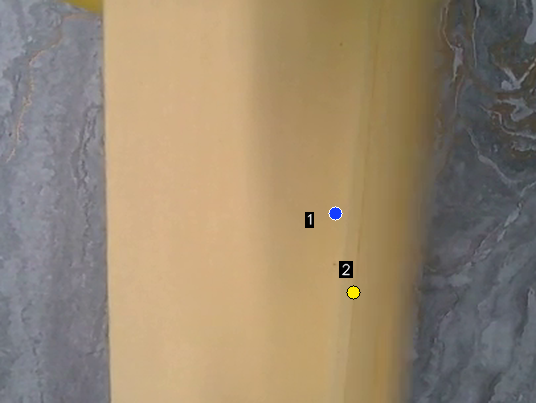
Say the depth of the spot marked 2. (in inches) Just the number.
3.0
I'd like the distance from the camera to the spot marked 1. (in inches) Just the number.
2.9
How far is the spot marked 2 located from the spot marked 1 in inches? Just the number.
0.5
